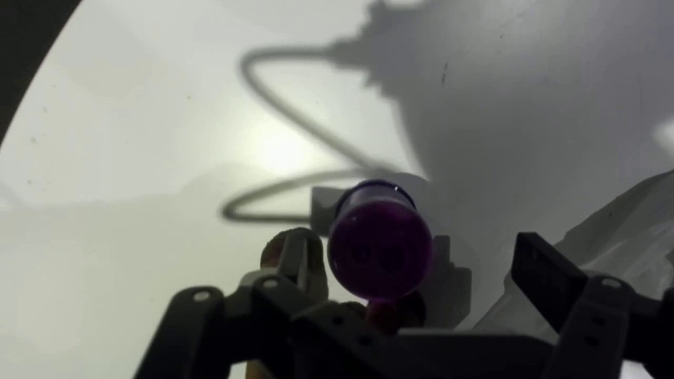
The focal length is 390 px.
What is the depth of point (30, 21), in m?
0.205
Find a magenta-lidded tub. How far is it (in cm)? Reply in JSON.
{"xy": [380, 238], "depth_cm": 15.8}
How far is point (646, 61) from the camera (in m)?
0.191
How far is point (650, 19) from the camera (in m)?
0.187
